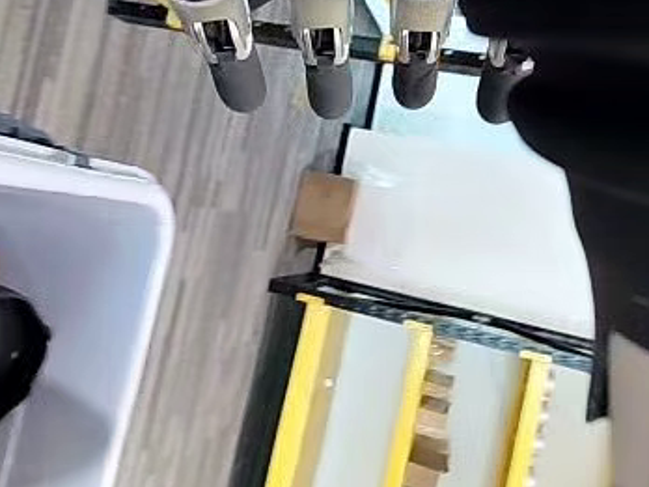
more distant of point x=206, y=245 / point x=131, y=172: point x=206, y=245
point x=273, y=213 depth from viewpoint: 1.7 m
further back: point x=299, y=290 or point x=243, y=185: point x=299, y=290
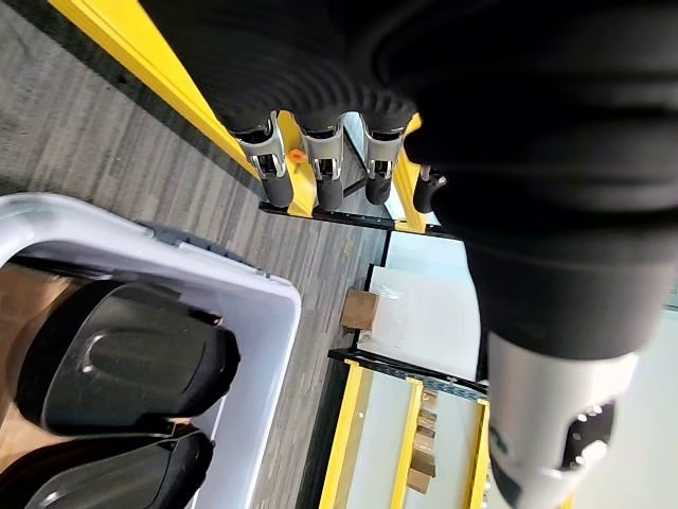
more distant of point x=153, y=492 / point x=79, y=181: point x=79, y=181
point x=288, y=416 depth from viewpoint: 1.5 m
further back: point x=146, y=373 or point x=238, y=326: point x=238, y=326
